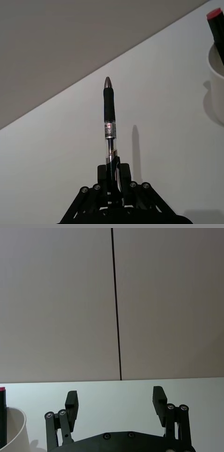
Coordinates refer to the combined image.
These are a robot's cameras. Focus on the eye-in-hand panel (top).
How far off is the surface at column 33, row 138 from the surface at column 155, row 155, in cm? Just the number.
25.3
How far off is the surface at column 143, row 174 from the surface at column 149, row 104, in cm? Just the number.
12.3
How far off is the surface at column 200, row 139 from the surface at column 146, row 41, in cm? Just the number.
27.6
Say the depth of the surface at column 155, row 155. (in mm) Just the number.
281
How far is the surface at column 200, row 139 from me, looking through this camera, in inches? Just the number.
10.7
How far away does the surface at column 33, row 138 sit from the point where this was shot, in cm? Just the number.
38.4
